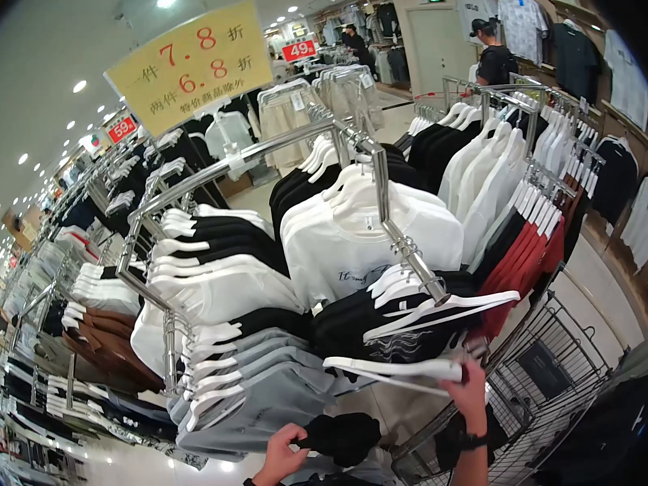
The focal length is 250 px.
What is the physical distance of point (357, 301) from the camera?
60.5 cm

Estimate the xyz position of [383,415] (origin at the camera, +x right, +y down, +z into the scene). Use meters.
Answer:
(0.384, 1.033, 1.211)

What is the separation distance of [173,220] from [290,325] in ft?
1.635

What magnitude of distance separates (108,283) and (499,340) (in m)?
2.100

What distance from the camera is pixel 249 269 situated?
611 mm

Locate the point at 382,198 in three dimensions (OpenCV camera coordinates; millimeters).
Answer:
(115, -87, 471)

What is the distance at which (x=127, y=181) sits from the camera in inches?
62.26

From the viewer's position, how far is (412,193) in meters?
0.582

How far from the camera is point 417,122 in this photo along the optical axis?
1.085m

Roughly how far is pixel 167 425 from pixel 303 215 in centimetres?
78.7

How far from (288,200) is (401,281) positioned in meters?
0.408

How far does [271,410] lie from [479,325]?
2.708 feet

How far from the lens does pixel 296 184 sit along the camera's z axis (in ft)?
2.406

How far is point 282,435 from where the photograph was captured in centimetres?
37.7

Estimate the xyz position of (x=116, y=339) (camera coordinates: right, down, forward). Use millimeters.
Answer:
(-736, 345, 605)

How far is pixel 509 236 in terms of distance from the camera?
2.273 ft

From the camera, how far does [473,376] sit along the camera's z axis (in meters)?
0.357

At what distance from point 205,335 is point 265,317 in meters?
0.207
